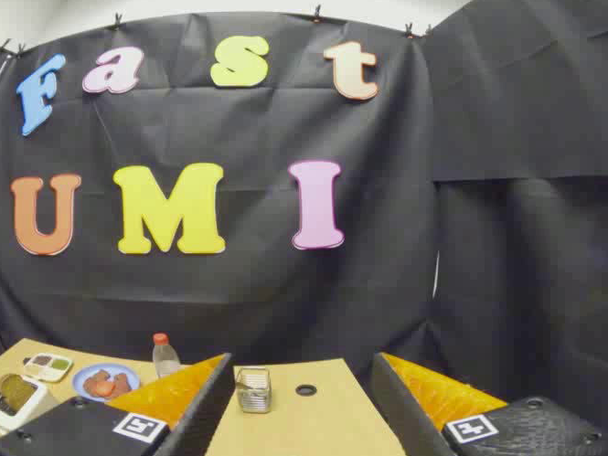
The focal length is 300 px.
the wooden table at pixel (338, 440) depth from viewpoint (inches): 18.1
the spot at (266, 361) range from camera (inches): 36.9
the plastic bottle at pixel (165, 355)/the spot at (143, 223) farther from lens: spot at (143, 223)
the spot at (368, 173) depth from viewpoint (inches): 37.3
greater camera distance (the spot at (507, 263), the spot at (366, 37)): spot at (366, 37)
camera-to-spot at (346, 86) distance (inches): 36.8
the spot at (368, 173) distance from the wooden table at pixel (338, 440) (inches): 35.1
